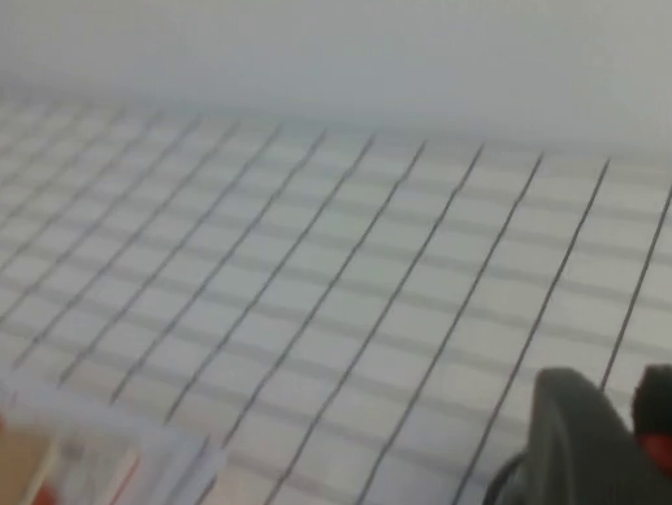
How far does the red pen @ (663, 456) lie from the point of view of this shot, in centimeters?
11.2
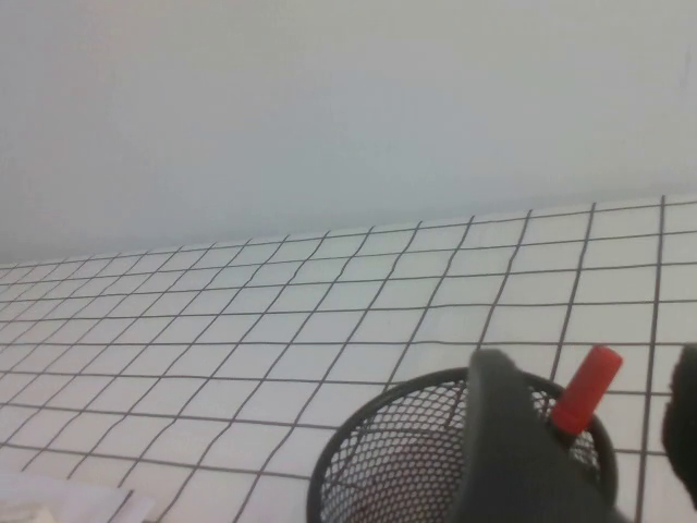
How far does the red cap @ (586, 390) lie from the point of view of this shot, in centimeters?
19.8
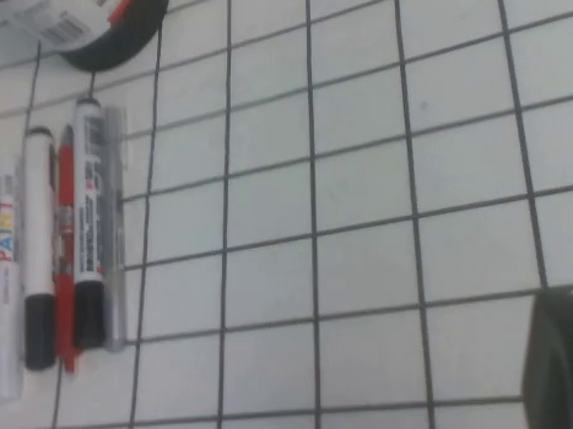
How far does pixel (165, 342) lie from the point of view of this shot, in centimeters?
35.9
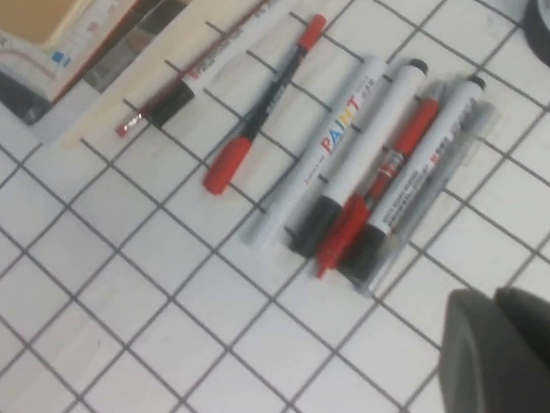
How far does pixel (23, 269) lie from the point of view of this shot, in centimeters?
38.8
